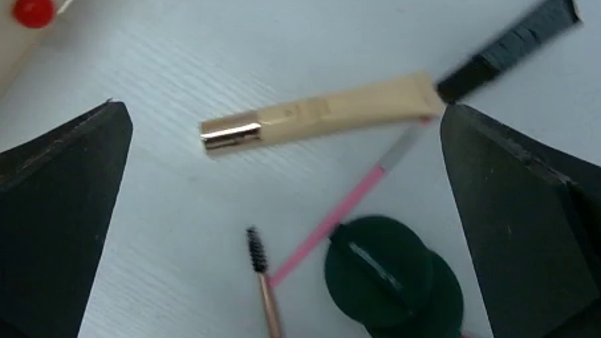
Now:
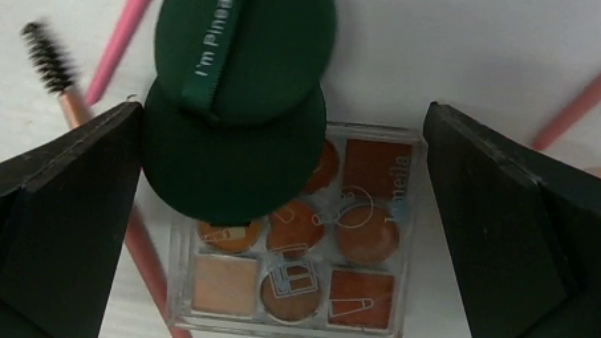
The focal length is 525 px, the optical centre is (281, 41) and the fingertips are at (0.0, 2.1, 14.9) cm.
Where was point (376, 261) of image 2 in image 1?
out of view
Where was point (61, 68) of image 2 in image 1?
[261, 259]
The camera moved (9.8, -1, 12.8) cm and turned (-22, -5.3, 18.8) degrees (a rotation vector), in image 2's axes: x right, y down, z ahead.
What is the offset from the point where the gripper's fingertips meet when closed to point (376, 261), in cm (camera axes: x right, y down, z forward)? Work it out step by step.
Same point in image 1: out of view, so can't triangulate
Depth by eye ≈ 15.2 cm
Right of the camera = (x − centre x) × depth ÷ focal length = (376 − 281) × 15.2 ÷ 525 = 2.8 cm
Down from the camera = (y − centre y) × depth ÷ focal length = (261 − 41) × 15.2 ÷ 525 = 6.4 cm
From the fingertips = (right, down, depth) − fingertips = (2.8, 6.4, 15.2) − (0.0, 2.1, 14.9) = (2.8, 4.3, 0.3) cm
Between the fingers? no
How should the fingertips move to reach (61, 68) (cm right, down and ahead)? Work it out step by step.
Same point in image 1: (261, 259)
Lens distortion: small
Corrected for the turn = (261, 259) rotated by (22, 5.3, -18.8) degrees = (344, 37)
Shift in x = 344 − 61 = 283 px
Pixels from centre = 344 − 281 = 63 px
Depth = (focal length × move right − pixels from centre × move ahead) ÷ shift = (525 × 9.8 − 63 × 12.8) ÷ 283 = (5145 − 806.4) ÷ 283 = 4338.6 ÷ 283 = 15.3 cm
Right of the camera = (x − centre x) × depth ÷ focal length = (61 − 281) × 15.3 ÷ 525 = -6.4 cm
Down from the camera = (y − centre y) × depth ÷ focal length = (68 − 41) × 15.3 ÷ 525 = 0.8 cm
From the fingertips = (right, down, depth) − fingertips = (-6.4, 0.8, 15.3) − (0.0, 2.1, 14.9) = (-6.4, -1.3, 0.4) cm
Between the fingers? no
